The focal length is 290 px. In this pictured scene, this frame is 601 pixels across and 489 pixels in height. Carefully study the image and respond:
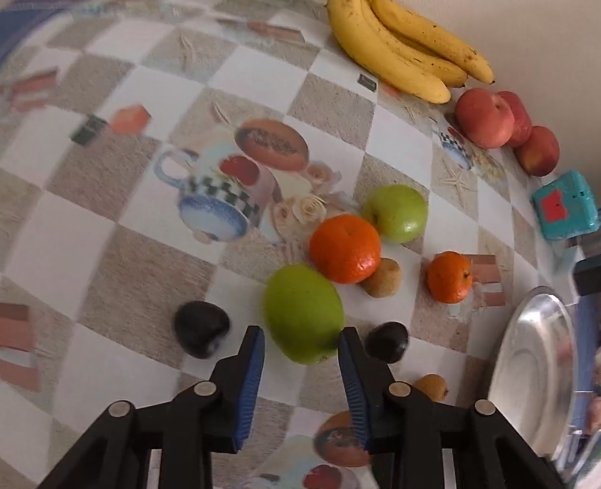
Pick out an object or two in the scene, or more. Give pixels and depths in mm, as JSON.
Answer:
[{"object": "green fruit", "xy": [303, 313], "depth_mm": 121}]

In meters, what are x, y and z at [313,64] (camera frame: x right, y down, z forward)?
(0.013, -0.166, 0.231)

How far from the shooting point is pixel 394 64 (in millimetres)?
236

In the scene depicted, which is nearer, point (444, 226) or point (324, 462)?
point (324, 462)

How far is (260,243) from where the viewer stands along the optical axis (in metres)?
0.169

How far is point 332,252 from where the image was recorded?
0.153 meters

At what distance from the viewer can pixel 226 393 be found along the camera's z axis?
0.239 feet

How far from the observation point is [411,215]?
17.2cm

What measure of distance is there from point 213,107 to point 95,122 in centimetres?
8.9

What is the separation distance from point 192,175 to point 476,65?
338mm

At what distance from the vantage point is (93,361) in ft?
0.383

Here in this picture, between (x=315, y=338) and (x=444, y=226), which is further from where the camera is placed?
(x=444, y=226)

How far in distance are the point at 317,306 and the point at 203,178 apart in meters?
0.106

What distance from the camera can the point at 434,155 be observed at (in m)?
0.244

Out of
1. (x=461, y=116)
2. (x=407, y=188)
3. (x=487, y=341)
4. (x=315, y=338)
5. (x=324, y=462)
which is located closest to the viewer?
(x=315, y=338)

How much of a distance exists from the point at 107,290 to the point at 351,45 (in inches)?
11.47

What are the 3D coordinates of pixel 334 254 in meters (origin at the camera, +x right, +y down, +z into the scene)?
(0.018, 0.005, 0.152)

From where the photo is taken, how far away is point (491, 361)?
20.4 cm
